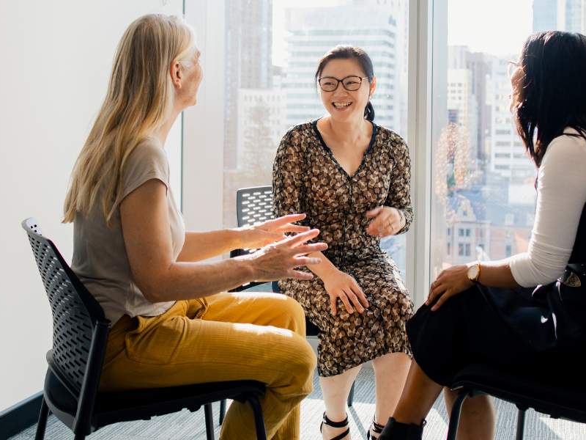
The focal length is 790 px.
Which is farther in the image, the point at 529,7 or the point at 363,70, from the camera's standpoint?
the point at 529,7

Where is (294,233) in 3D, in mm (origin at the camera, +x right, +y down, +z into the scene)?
(3, 43, 2506)

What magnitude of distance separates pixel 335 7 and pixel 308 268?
1666 mm

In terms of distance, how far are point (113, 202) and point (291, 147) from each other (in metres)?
1.18

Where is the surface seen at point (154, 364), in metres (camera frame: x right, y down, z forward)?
(-0.29, 0.31, 1.67)

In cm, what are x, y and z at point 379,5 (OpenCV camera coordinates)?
(40, -101, 373)

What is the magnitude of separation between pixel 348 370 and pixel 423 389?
0.60 m

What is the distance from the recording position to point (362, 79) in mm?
2726

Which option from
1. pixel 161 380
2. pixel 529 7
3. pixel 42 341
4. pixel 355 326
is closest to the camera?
pixel 161 380

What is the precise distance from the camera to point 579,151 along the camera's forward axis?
1.76m

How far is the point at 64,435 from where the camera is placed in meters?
2.78

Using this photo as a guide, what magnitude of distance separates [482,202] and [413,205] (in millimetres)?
315

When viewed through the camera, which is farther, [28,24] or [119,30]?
[119,30]

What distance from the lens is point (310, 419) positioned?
9.97 ft

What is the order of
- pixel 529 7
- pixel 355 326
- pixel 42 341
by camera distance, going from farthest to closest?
pixel 529 7 > pixel 42 341 > pixel 355 326

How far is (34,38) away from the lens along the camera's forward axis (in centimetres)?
276

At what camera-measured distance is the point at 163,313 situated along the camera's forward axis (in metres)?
1.81

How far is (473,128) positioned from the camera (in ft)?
12.0

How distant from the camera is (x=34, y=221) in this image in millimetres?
1758

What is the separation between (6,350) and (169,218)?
1.26m

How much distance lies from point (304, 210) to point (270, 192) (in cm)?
42

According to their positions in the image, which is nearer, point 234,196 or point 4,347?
point 4,347

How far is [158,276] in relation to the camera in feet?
5.29
